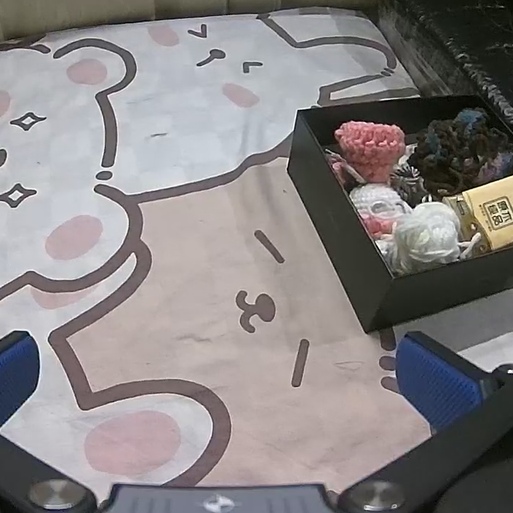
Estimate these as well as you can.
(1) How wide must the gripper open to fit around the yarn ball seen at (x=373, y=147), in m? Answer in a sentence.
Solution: The yarn ball seen at (x=373, y=147) has a width of 0.048 m.
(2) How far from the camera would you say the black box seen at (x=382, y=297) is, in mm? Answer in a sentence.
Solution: The distance between the lens and the black box seen at (x=382, y=297) is 351 mm.
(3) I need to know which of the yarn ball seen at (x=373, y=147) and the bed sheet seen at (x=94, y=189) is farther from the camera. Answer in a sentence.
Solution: Measured from the camera, the farther of the yarn ball seen at (x=373, y=147) and the bed sheet seen at (x=94, y=189) is the bed sheet.
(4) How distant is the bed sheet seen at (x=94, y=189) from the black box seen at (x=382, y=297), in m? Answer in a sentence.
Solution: The distance separating the black box seen at (x=382, y=297) and the bed sheet seen at (x=94, y=189) is roughly 0.260 m.
